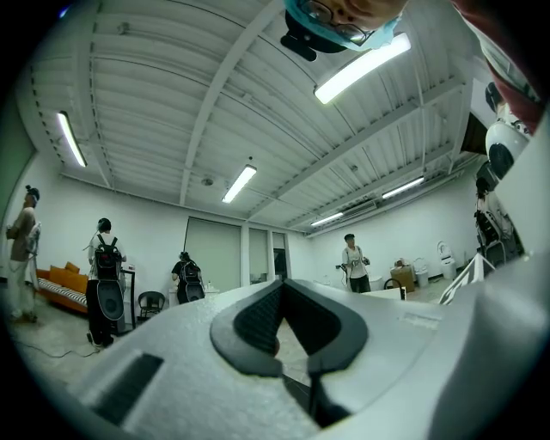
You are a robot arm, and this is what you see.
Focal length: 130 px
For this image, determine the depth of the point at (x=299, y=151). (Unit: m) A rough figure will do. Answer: 2.0
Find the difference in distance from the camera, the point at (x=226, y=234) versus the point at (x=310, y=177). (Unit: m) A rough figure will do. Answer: 1.3
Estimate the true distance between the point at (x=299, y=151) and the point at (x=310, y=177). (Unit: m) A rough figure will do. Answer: 0.5
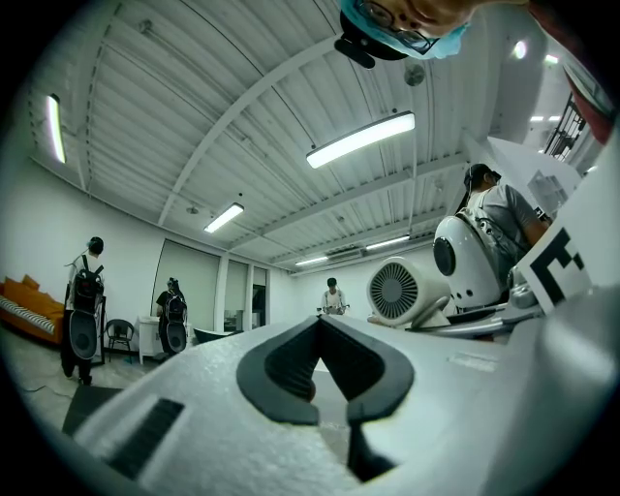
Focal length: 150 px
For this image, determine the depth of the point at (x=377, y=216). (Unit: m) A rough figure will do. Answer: 3.1
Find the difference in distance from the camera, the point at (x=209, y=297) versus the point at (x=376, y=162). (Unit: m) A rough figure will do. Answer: 1.4
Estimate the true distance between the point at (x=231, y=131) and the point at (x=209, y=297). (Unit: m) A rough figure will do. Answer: 3.8
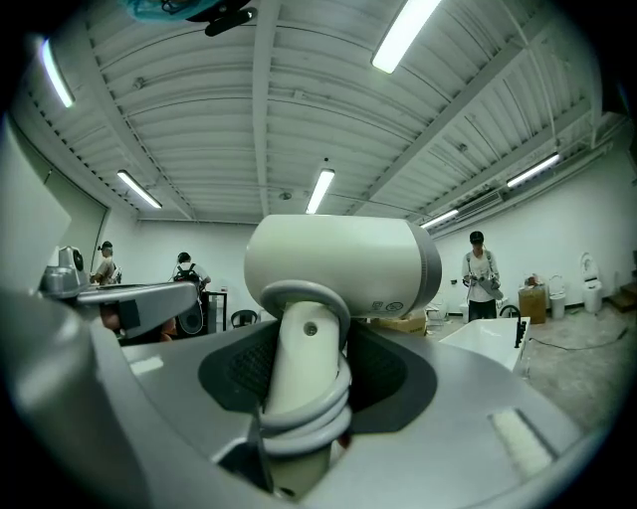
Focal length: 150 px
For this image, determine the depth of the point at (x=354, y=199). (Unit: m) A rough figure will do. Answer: 2.7
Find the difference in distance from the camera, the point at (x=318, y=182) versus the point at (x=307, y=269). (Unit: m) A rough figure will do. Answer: 1.9
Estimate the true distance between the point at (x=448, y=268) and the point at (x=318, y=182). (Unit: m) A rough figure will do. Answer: 4.2
